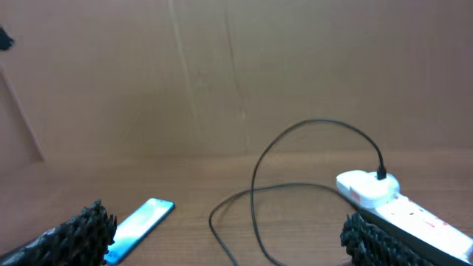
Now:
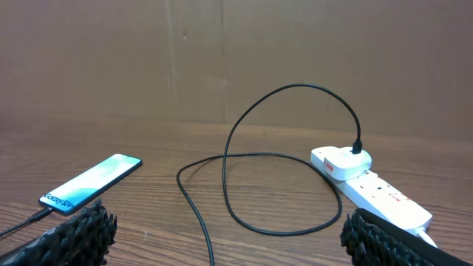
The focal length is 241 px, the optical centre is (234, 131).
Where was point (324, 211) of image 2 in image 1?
hidden
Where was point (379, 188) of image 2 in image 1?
[411, 213]
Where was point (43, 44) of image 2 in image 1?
[77, 102]
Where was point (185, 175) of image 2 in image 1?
[216, 215]
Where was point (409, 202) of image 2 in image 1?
[446, 227]
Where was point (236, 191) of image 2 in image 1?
[266, 227]
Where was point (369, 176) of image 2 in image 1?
[399, 200]
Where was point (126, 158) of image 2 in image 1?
[160, 202]
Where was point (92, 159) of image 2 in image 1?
[129, 205]
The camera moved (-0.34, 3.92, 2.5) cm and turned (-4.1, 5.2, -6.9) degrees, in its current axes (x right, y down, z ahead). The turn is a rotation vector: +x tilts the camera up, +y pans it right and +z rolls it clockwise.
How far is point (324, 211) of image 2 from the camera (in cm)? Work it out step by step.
In image 1: hidden, so can't triangulate
Depth ≈ 35.1 cm
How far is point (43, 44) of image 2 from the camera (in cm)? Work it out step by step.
In image 1: (77, 102)
Lens distortion: small
Corrected for the turn = (77, 102) rotated by (4.1, -5.2, 6.9) degrees = (47, 60)
Parallax in y = 60 − 44 = 16 px
Pixels from centre = 60 − 131 = -71 px
Depth = (focal length × move down − pixels from centre × move ahead) ÷ parallax = (241 × 3.92 − (-71) × 2.5) ÷ 16 = (944.72 − (-177.5)) ÷ 16 = 1122.22 ÷ 16 = 70.1 cm
